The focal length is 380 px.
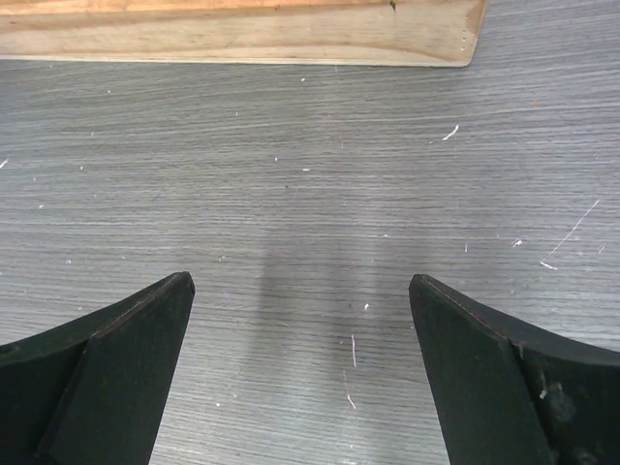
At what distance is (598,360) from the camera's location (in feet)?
0.206

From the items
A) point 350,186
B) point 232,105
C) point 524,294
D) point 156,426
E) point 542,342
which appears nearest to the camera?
point 542,342

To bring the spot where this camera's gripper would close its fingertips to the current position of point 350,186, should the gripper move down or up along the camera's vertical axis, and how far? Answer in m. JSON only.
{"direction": "up", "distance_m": 0.048}

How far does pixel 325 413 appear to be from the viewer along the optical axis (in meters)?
0.205

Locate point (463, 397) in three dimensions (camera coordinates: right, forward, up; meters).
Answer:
(0.042, 0.100, -0.043)

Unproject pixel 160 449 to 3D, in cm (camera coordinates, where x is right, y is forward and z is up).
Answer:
(-8.5, 22.2, -12.5)

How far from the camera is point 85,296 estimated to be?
10.07 inches

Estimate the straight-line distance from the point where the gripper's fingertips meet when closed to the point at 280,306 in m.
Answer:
0.078

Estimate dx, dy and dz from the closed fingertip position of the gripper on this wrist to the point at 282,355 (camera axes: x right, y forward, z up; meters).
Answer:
(-0.011, 0.067, -0.049)

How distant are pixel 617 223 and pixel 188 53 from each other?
0.921 ft

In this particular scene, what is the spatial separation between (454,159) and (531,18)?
0.099 meters

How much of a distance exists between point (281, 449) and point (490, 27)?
27.5 cm

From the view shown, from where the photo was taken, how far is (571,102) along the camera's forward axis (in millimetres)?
209

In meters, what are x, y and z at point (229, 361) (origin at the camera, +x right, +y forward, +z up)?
(-0.044, 0.223, -0.073)

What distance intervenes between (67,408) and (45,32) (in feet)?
1.000

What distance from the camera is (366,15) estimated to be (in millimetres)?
201

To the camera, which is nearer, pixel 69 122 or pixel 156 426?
pixel 156 426

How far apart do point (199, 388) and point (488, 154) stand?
215mm

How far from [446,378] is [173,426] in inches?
6.98

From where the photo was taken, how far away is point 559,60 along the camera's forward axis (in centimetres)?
21.5

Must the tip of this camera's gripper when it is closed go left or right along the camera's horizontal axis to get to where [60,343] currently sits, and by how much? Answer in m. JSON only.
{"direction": "left", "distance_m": 0.051}

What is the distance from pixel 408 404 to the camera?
0.644 feet

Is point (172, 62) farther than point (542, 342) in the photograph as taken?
Yes

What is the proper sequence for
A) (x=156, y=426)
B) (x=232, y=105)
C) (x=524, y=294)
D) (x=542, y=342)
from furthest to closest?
(x=232, y=105) > (x=524, y=294) > (x=156, y=426) > (x=542, y=342)

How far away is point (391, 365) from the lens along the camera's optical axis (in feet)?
0.663

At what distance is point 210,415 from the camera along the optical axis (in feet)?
0.719

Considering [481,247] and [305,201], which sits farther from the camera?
[305,201]
